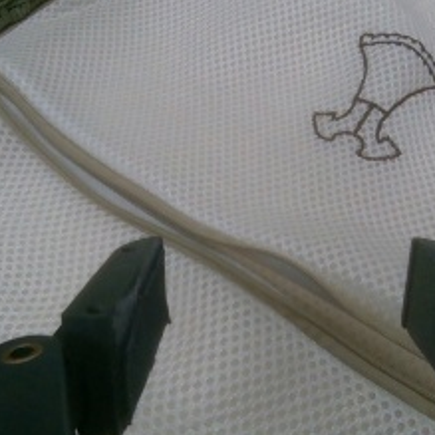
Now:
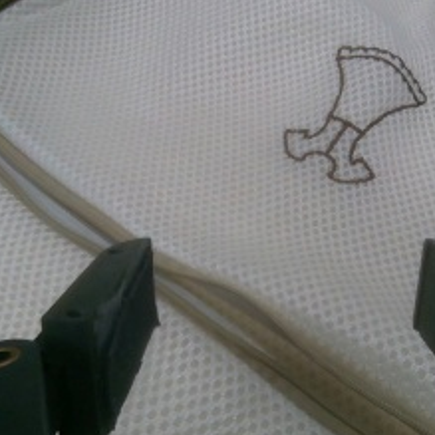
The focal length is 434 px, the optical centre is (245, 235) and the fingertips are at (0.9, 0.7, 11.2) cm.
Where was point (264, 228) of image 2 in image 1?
[300, 202]
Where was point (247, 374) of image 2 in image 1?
[294, 332]
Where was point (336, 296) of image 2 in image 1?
[374, 260]
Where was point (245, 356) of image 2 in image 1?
[292, 316]
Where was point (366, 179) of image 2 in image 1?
[393, 156]
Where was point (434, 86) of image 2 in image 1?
out of view
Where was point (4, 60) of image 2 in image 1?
[47, 54]
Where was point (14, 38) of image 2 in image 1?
[54, 34]
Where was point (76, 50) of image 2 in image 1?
[112, 44]
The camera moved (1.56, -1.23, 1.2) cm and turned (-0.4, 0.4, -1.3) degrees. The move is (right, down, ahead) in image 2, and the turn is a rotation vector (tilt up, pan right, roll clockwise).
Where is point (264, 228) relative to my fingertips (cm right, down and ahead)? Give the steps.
Match in image 1: (300, 202)
Lens distortion: small
With the camera's turn undone = (300, 202) rotated by (0.4, -0.4, 1.3) degrees = (298, 200)
Disparity in x = 298 − 264 = 34 px
Pixels from centre = 298 − 245 = 53 px
Depth = (focal length × move right − pixels from centre × move ahead) ÷ disparity = (434 × 1.56 − 53 × 1.2) ÷ 34 = (677.04 − 63.6) ÷ 34 = 613.44 ÷ 34 = 18.0 cm
Right of the camera = (x − centre x) × depth ÷ focal length = (264 − 245) × 18.0 ÷ 434 = 0.8 cm
Down from the camera = (y − centre y) × depth ÷ focal length = (228 − 235) × 18.0 ÷ 434 = -0.3 cm
Offset = (right, down, depth) − fingertips = (0.8, -0.3, 18.0) − (0.9, 0.7, 11.2) = (-0.1, -1.0, 6.8) cm
Between the fingers? no
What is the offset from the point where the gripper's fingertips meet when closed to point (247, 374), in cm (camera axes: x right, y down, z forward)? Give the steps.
Match in image 1: (294, 332)
Lens distortion: small
With the camera's turn undone = (294, 332) rotated by (0.4, -0.4, 1.3) degrees = (289, 330)
Disparity in y = 330 − 374 = -44 px
Pixels from centre = 330 − 235 = 95 px
Depth = (focal length × move down − pixels from centre × move ahead) ÷ disparity = (434 × (-1.23) − 95 × 1.2) ÷ (-44) = (-533.82 − 114) ÷ (-44) = -647.82 ÷ (-44) = 14.7 cm
Right of the camera = (x − centre x) × depth ÷ focal length = (247 − 245) × 14.7 ÷ 434 = 0.1 cm
Down from the camera = (y − centre y) × depth ÷ focal length = (374 − 235) × 14.7 ÷ 434 = 4.7 cm
Offset = (right, down, depth) − fingertips = (0.1, 4.7, 14.7) − (0.9, 0.7, 11.2) = (-0.8, 4.0, 3.5) cm
Between the fingers? no
